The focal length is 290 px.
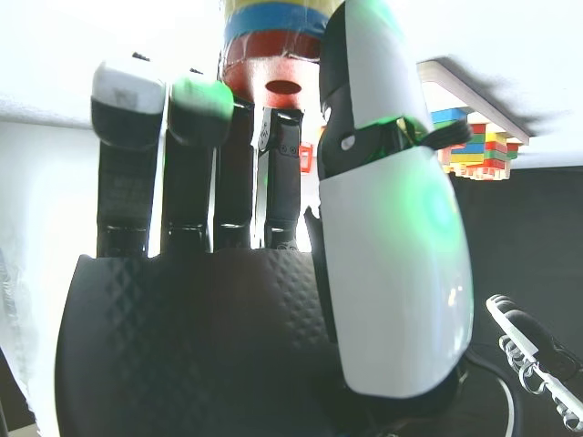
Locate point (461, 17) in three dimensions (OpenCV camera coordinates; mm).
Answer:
(70, -90, 114)

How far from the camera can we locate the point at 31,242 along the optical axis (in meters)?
0.286

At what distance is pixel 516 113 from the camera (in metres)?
0.231

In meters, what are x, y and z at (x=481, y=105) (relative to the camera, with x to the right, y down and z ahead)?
(0.132, -0.090, 0.195)

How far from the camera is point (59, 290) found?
0.312 m

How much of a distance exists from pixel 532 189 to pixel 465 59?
0.609 metres

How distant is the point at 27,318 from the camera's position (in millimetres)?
300

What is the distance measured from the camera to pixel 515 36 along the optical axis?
12.5cm

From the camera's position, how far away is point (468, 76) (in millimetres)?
167

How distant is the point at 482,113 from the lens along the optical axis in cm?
20.0

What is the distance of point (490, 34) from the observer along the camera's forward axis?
4.88 inches

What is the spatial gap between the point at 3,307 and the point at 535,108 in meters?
0.539

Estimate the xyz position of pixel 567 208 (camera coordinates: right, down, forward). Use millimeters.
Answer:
(549, -51, 546)

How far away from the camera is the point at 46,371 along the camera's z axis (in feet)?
1.048
